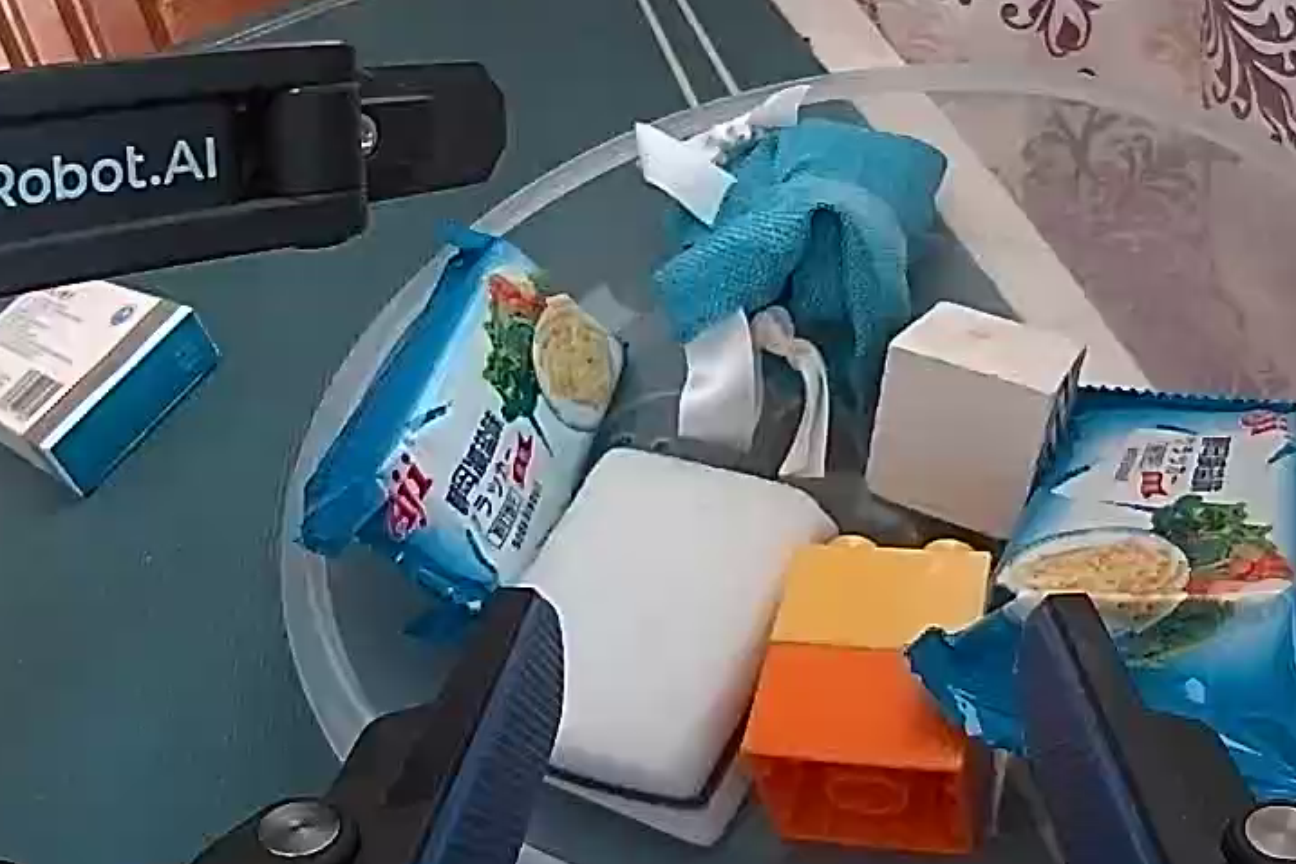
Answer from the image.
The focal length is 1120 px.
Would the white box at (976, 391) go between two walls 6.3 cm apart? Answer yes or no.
Yes.

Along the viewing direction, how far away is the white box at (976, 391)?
Around 18.5 cm.

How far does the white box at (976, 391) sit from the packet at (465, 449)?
Around 9.2 cm.

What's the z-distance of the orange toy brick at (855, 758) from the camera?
Around 14.3 cm.

